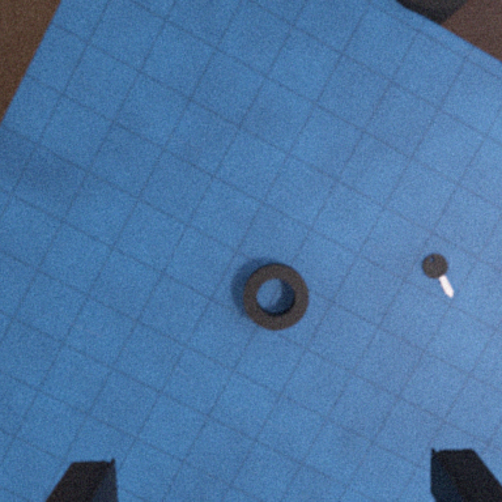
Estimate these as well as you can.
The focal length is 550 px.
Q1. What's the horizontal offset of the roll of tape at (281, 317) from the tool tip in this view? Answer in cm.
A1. 1.1 centimeters right

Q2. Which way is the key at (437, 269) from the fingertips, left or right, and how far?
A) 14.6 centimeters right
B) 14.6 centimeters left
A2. A) 14.6 centimeters right

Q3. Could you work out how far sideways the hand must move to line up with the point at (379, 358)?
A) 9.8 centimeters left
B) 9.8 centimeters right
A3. B) 9.8 centimeters right

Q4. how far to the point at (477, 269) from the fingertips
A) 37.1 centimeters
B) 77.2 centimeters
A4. A) 37.1 centimeters

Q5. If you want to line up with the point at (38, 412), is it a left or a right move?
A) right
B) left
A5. B) left

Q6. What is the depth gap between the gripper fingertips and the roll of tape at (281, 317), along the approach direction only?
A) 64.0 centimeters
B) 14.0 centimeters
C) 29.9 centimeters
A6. C) 29.9 centimeters

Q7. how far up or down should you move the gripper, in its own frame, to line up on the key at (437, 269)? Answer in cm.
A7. 0.7 centimeters up

